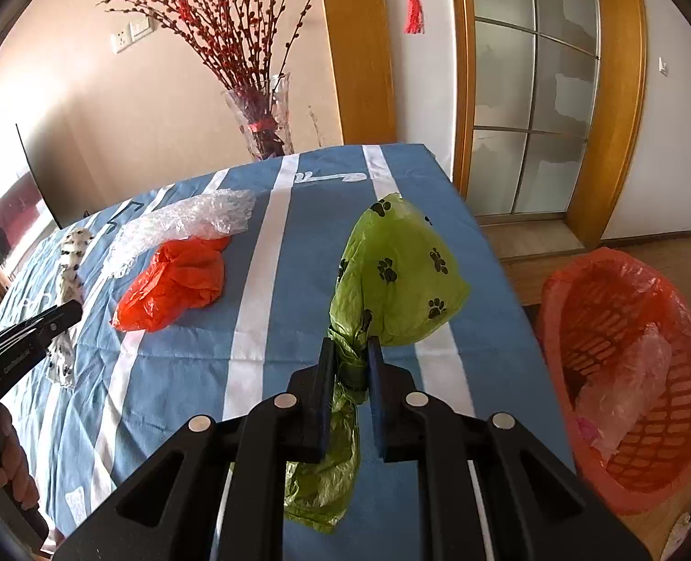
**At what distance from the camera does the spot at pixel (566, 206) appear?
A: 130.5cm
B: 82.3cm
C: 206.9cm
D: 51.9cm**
A

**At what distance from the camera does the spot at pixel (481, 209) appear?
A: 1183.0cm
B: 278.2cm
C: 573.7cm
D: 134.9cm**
D

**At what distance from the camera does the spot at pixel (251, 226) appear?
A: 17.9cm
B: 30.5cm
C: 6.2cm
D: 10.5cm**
B

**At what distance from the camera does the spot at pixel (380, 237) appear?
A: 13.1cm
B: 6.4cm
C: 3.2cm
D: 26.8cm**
A

